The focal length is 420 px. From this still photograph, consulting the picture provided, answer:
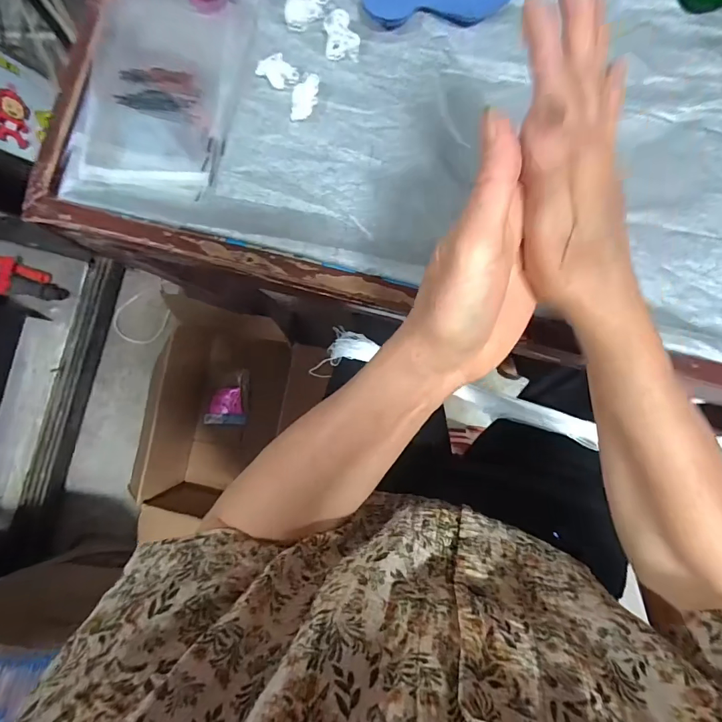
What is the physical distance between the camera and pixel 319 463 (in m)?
0.28

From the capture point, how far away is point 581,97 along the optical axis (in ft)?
0.74

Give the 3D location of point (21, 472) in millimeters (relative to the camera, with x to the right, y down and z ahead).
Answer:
(-822, 271, 1019)

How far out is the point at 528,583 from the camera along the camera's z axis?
29.9 cm

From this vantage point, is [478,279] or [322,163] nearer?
[478,279]

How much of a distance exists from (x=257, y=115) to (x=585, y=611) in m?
0.47

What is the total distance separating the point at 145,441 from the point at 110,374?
0.946 feet

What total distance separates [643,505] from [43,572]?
109.5 centimetres

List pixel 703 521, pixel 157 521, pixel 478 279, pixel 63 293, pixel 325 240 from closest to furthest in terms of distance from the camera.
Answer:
pixel 478 279, pixel 703 521, pixel 325 240, pixel 157 521, pixel 63 293

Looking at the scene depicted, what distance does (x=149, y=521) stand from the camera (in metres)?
0.92

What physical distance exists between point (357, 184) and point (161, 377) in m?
0.76

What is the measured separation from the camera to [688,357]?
1.063 ft

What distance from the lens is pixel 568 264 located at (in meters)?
0.23

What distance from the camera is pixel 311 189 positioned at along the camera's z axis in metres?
0.38

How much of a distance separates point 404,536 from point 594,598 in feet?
0.43

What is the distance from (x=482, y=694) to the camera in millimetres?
207

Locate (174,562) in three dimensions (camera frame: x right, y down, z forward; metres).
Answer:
(-0.122, 0.132, 0.276)

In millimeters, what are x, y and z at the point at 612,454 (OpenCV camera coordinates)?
(175, 65, 293)

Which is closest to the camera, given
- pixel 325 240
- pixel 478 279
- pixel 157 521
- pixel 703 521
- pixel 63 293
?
pixel 478 279

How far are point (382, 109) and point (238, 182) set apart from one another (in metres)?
0.15

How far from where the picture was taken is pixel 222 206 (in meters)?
0.38

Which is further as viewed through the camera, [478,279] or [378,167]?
[378,167]

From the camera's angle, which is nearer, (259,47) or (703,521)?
(703,521)
